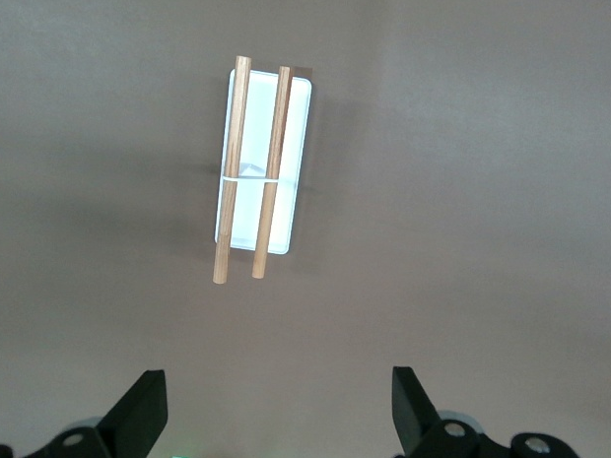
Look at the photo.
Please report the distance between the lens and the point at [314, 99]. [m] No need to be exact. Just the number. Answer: 0.50
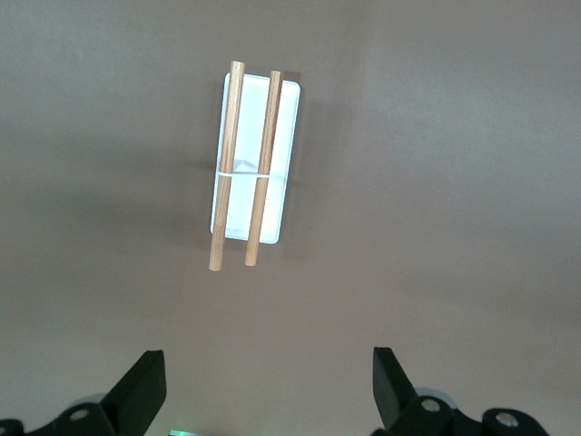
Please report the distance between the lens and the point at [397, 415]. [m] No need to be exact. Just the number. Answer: 0.11
